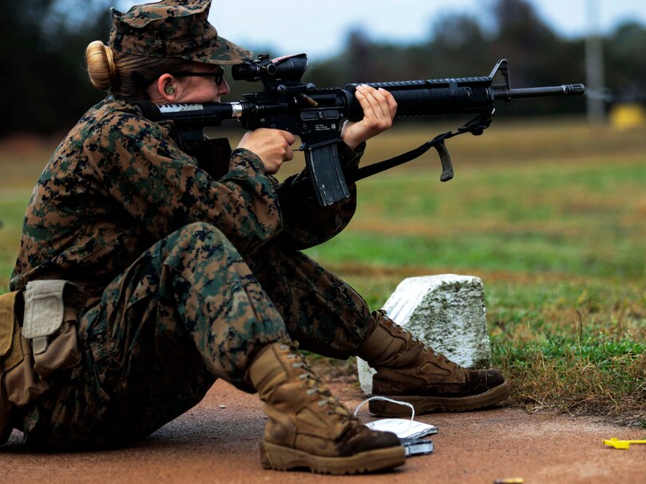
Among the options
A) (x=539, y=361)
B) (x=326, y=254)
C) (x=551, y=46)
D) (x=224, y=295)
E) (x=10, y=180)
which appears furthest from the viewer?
(x=551, y=46)

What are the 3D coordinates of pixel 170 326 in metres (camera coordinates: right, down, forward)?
(-0.57, 0.32, 3.74)

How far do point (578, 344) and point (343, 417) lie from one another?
88.4 inches

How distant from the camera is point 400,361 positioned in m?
4.66

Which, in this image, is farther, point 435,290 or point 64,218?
point 435,290

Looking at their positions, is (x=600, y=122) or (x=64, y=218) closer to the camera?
(x=64, y=218)

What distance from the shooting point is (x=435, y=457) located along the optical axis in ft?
12.9

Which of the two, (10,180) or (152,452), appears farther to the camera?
(10,180)

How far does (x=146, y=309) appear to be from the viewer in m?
3.74

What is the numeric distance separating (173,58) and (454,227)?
15.3m

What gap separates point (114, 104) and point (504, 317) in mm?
3524

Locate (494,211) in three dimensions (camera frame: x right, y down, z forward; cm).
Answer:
(383, -68, 2236)

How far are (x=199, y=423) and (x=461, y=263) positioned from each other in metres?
8.11

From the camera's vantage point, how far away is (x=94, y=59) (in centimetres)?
414

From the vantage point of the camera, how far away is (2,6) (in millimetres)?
46206

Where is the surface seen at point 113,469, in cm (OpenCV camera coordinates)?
(-82, 89, 392)

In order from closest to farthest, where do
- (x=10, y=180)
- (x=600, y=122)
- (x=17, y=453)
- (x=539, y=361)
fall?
(x=17, y=453), (x=539, y=361), (x=10, y=180), (x=600, y=122)

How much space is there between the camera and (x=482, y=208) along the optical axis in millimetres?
22874

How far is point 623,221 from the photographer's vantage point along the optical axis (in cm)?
1962

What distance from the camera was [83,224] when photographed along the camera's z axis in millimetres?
4056

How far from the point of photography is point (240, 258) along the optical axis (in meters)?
3.69

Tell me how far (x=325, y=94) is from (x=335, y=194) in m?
0.47

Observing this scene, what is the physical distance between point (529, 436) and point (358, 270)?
6.71 metres
